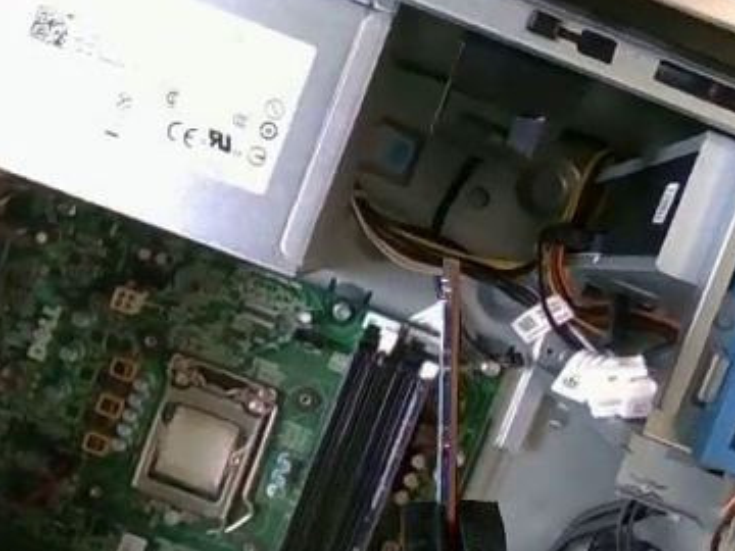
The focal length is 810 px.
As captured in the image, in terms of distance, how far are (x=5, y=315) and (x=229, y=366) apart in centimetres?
10.5

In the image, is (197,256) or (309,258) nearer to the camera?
(309,258)

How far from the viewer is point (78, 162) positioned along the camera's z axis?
22.4 cm

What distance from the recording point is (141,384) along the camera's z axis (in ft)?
1.184

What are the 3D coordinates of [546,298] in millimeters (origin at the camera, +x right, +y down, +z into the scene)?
(75, 10, 337)

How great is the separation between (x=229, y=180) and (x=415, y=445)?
0.590 feet

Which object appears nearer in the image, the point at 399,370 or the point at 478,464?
the point at 399,370

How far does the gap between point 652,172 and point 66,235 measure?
0.253m

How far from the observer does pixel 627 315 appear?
0.355 meters

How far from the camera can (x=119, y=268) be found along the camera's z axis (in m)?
0.367

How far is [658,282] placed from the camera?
248 millimetres

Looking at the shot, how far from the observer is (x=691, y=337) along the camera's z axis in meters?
0.215

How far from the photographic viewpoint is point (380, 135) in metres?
0.372

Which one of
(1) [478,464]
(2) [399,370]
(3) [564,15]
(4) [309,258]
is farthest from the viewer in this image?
(1) [478,464]

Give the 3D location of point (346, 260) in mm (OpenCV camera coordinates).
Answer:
(-10, -7, 375)

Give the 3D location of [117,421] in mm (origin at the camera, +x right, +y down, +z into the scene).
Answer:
(-114, 67, 368)

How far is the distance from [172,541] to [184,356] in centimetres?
8.7

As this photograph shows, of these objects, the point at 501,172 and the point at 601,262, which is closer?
the point at 601,262

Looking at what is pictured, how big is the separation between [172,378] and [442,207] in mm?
145

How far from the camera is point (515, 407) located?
0.373 metres

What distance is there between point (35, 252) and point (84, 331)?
0.042m

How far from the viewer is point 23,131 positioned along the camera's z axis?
0.734ft

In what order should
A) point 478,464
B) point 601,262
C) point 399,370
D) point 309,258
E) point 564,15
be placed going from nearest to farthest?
point 564,15 → point 309,258 → point 601,262 → point 399,370 → point 478,464
